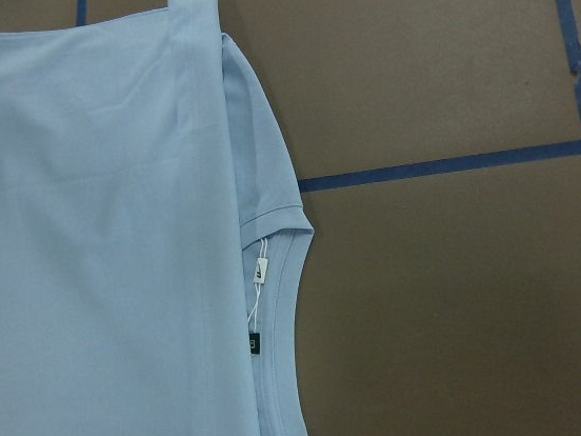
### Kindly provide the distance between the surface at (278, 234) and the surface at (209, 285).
6.3cm

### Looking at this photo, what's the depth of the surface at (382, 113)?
35.9cm

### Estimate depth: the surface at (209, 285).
35.7cm

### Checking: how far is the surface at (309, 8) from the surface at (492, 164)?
19.1cm

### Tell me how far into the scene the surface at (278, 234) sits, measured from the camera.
35.7cm

